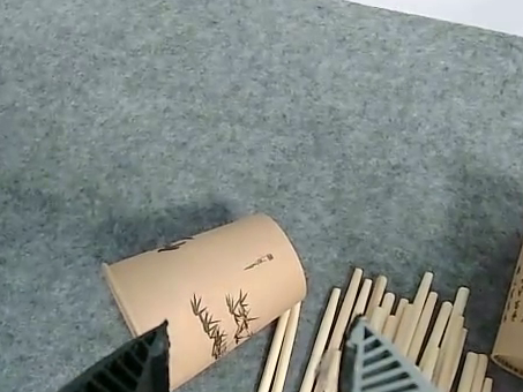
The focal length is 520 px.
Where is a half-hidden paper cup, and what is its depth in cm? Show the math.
Location: (223, 281)
Edges: (132, 331), (285, 234)
Span in the image = sqrt((285 - 132)^2 + (331 - 234)^2) = 181 px
Real span: about 8.9 cm
Depth = focal length * real span / span in the image = 520 * 8.9 / 181 = 25.6 cm
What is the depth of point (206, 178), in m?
0.329
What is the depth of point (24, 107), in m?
0.359
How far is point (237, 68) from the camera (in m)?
0.355
